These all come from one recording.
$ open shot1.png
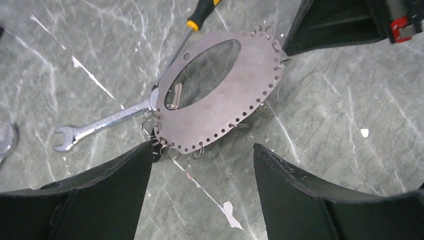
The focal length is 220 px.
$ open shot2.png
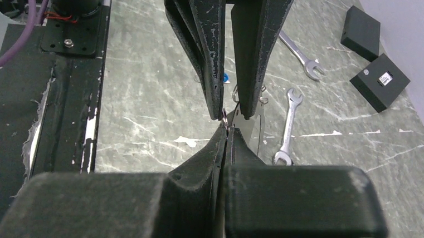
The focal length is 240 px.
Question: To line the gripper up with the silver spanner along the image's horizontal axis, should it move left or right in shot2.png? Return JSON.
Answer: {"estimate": "right"}

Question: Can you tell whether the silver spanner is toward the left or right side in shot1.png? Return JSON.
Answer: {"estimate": "left"}

